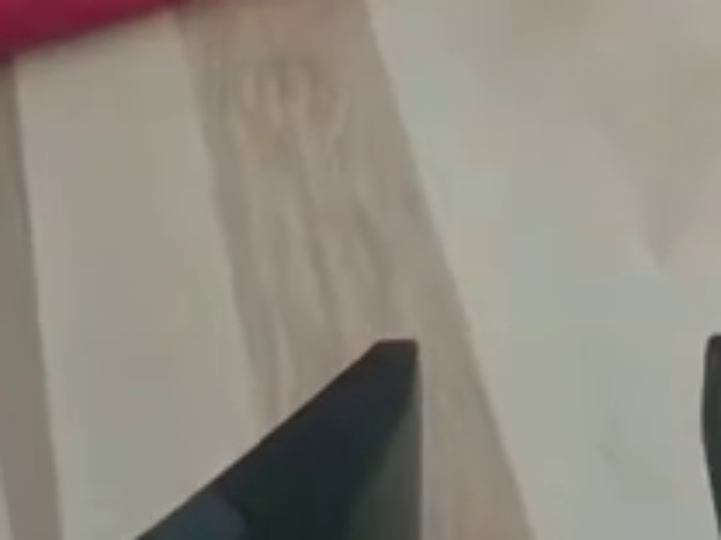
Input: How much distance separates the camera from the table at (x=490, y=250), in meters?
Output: 0.245
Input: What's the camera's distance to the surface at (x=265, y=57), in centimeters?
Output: 27.9
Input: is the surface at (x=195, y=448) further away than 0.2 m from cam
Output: yes
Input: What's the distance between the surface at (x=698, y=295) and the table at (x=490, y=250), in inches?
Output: 1.8
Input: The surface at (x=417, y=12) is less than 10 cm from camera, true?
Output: no
